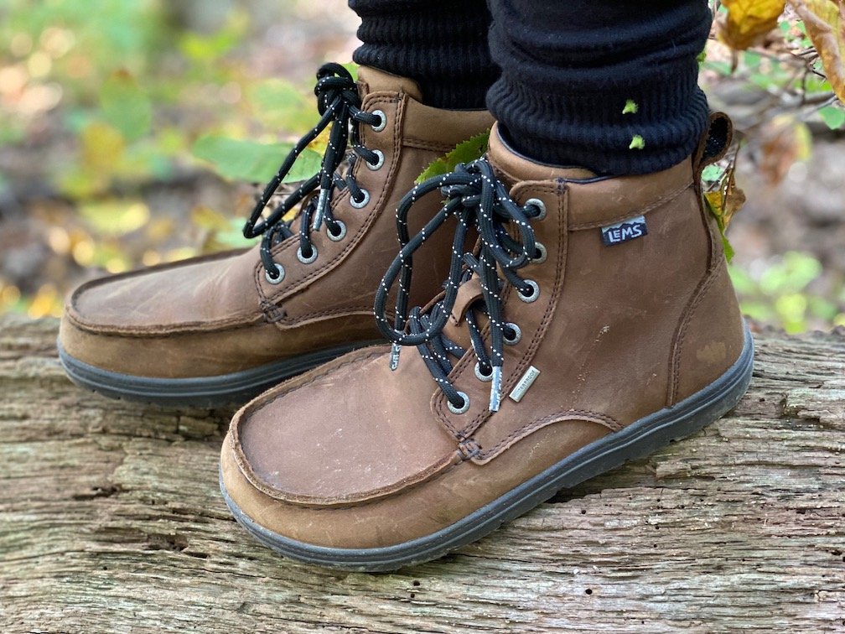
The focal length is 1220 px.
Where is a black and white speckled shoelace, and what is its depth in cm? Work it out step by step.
Position in the image: (482, 262)
Edge pixels: (448, 407), (484, 158)
Size in pixels = √((484 - 448)² + (407 - 158)²) = 252 px
Real size ≈ 10.4 cm
Distance = focal length × real size / size in pixels = 1220 × 10.4 / 252 = 50.3 cm
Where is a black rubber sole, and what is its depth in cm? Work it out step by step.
Position in the image: (532, 489)
Edge pixels: (287, 556), (748, 383)
Size in pixels = √((748 - 287)² + (556 - 383)²) = 492 px
Real size ≈ 21.4 cm
Distance = focal length × real size / size in pixels = 1220 × 21.4 / 492 = 53.1 cm
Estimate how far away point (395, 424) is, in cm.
52.5
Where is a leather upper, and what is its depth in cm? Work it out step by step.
Position in the image: (576, 348)
Edge pixels: (255, 517), (720, 242)
Size in pixels = √((720 - 255)² + (517 - 242)²) = 540 px
Real size ≈ 22.8 cm
Distance = focal length × real size / size in pixels = 1220 × 22.8 / 540 = 51.5 cm
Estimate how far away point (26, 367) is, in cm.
68.9
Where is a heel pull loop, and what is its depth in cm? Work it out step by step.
Position in the image: (712, 142)
Edge pixels: (696, 181), (727, 115)
Size in pixels = √((727 - 696)² + (181 - 115)²) = 73 px
Real size ≈ 3.0 cm
Distance = focal length × real size / size in pixels = 1220 × 3.0 / 73 = 50.1 cm
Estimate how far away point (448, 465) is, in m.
0.511
